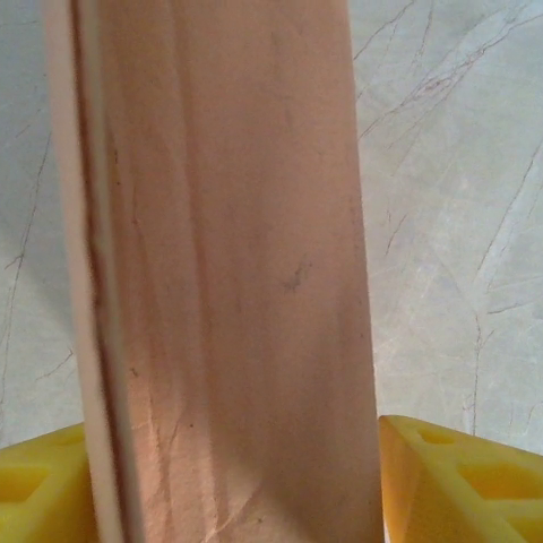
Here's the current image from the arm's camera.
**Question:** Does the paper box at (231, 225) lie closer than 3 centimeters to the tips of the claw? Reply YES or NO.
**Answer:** NO

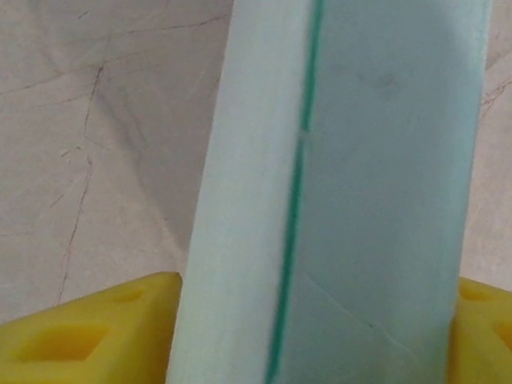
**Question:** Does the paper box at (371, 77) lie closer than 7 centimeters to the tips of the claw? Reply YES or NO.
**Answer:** YES

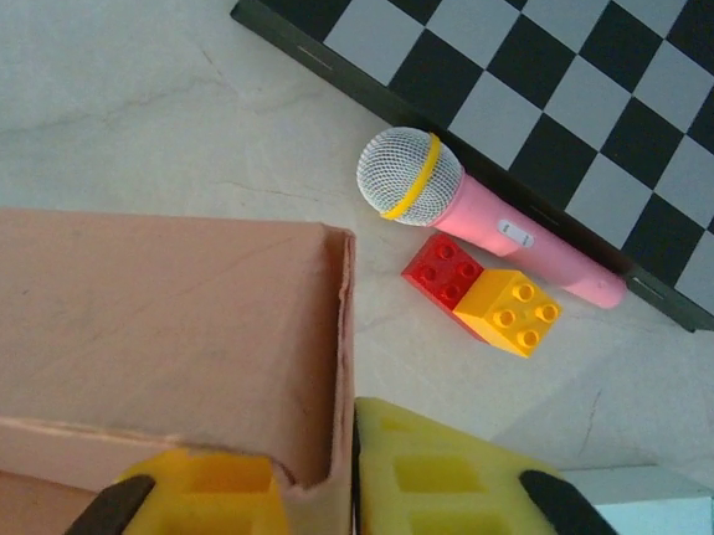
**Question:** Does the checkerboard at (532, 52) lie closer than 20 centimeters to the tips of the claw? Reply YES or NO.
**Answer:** NO

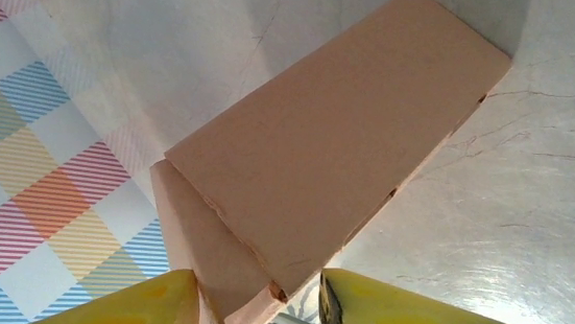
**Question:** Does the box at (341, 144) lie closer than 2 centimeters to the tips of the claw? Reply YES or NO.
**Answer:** NO

